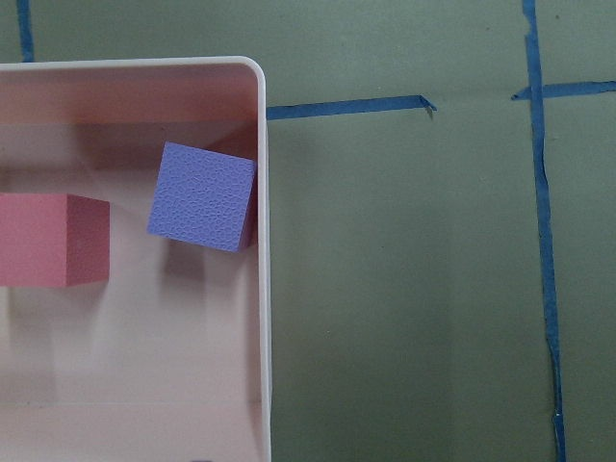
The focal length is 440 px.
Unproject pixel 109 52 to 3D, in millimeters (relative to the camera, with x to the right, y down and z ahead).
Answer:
(-157, -140, 350)

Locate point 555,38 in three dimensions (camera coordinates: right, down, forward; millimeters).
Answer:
(193, -150, 348)

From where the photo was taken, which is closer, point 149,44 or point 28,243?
point 28,243

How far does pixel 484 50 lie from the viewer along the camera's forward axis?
34.8cm

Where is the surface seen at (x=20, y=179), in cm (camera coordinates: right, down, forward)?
(-22.7, -3.9, 34.9)

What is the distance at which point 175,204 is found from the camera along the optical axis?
289mm

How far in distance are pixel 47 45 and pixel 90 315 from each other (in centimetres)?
21.6

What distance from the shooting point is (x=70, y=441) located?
302 millimetres

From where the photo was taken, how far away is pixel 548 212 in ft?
1.143

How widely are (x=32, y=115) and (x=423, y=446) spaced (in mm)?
392

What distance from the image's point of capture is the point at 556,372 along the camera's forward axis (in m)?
0.348

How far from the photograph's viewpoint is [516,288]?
13.73 inches

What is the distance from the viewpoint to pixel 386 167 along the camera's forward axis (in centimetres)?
34.9

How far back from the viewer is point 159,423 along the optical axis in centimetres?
32.8

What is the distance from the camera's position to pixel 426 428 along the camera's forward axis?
35.0cm

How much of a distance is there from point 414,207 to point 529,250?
96mm

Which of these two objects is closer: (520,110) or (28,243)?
(28,243)

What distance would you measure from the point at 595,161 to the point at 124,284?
0.381m

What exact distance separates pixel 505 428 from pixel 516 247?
0.143 metres

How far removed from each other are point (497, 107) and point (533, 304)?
157mm

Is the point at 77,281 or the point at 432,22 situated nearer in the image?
the point at 77,281
